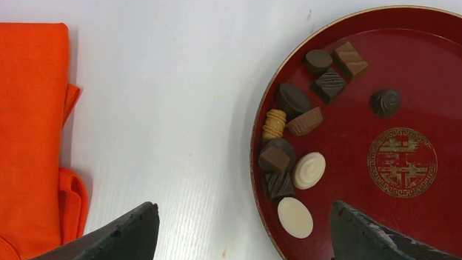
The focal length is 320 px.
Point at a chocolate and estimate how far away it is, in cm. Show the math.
Position in the image: (328, 87)
Opposite edges: (318, 96), (339, 75)
Size in pixels = √((339 - 318)² + (96 - 75)²) = 30 px
Physical size ≈ 2.8 cm
Depth = focal length × physical size / size in pixels = 320 × 2.8 / 30 = 29.9 cm
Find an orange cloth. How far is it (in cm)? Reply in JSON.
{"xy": [3, 96], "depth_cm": 30.4}
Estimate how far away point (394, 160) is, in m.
0.315
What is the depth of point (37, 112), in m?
0.302
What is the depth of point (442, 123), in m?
0.320
